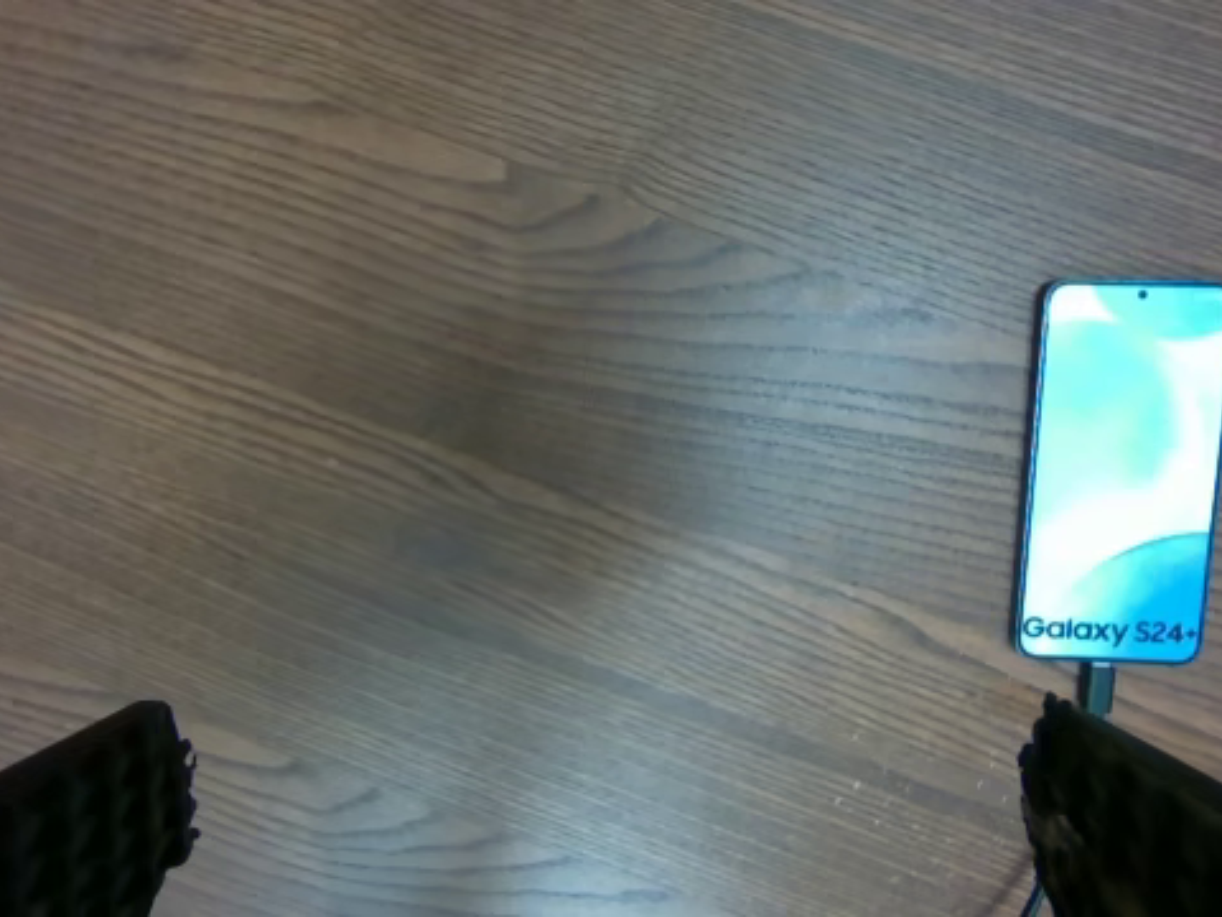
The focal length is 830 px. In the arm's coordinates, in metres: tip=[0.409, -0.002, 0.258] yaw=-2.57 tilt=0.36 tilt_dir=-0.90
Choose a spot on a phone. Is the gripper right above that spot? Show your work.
Phone: at (1134, 352)
Spot straight below the gripper: (604, 481)
Error right in the image ≈ 0.213 m
Error up in the image ≈ 0.056 m
Image right, in the arm's axes = (cos(yaw), sin(yaw)) = (cos(-2.57), sin(-2.57)) = (-0.841, -0.541)
Image up, in the arm's axes = (-sin(yaw), cos(yaw)) = (0.541, -0.841)
Move = error right × image right + error up × image up = 0.213 × (-0.841, -0.541) + 0.056 × (0.541, -0.841) = (-0.149, -0.162) m
Target = tip + move = (0.409, -0.002) + (-0.149, -0.162) = (0.260, -0.164) m
Length of the move = √((-0.149)² + (-0.162)²) = 0.220 m
Lined up (within 0.02 m)? 0.220 ≥ 0.02, so no
